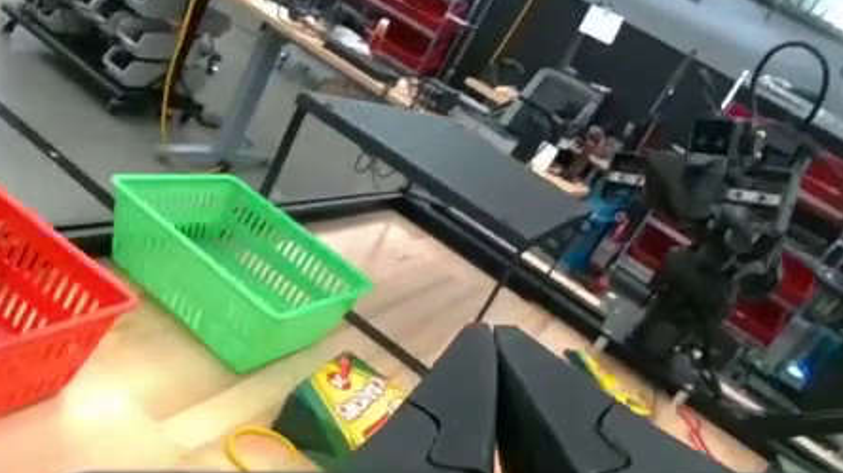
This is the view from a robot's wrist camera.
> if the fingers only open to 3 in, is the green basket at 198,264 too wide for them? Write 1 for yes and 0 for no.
1
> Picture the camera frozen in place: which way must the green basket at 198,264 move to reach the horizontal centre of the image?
right
